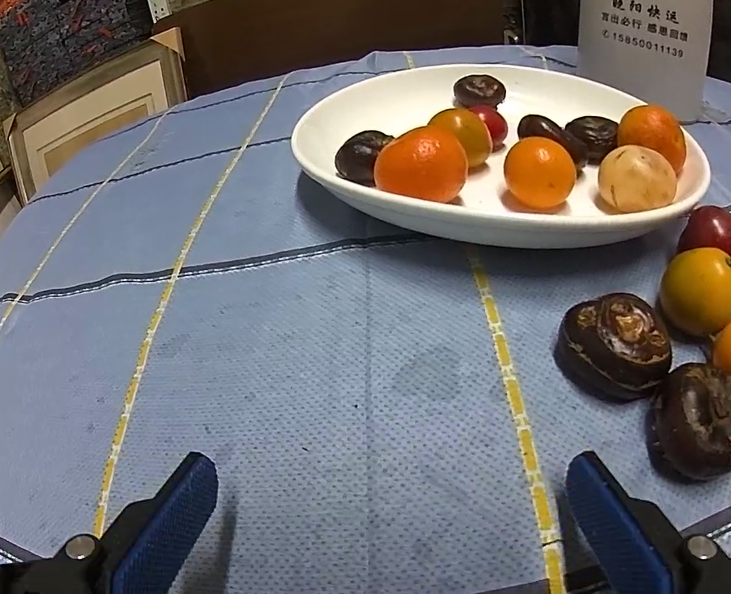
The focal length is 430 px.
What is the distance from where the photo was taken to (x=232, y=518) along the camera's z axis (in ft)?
0.404

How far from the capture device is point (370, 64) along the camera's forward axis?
1.576 feet

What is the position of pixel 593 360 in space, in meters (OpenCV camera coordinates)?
(0.075, 0.020, 0.127)

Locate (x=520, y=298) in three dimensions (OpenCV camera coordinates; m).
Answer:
(0.065, 0.000, 0.172)

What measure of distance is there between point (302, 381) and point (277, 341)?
0.025m

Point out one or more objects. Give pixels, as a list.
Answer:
- white oval plate (326, 156)

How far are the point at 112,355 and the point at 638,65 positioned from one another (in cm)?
45.3

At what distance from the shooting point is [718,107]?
0.337m

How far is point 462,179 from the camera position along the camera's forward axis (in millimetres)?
194

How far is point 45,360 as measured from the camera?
19.5cm

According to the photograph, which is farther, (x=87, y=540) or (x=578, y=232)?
(x=578, y=232)

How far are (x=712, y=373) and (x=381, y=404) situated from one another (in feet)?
0.379

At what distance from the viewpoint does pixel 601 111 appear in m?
0.280

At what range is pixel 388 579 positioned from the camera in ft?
0.339

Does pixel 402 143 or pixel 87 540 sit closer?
pixel 87 540

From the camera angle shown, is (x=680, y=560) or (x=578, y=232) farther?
(x=578, y=232)

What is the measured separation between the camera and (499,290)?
0.582 feet

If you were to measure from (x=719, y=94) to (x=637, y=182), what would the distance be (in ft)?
1.370
